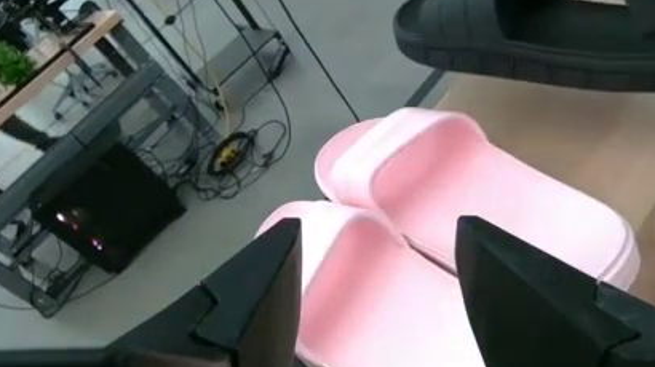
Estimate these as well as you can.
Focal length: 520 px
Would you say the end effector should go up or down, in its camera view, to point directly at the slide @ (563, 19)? Up.
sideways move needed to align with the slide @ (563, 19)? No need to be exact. Right 0.14 m.
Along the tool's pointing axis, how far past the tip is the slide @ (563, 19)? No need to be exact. 0.25 m.
